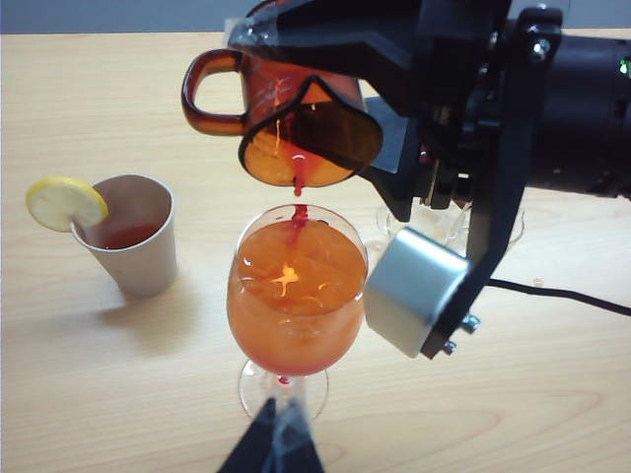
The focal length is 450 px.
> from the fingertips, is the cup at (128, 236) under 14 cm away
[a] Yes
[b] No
b
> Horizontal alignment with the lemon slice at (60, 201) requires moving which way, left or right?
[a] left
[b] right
a
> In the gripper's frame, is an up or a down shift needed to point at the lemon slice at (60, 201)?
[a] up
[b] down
b
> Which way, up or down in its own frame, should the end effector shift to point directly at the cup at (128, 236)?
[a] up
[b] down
b
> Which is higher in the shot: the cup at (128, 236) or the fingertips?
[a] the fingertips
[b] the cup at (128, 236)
b
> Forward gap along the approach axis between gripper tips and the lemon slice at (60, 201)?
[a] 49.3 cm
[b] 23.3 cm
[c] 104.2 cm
b
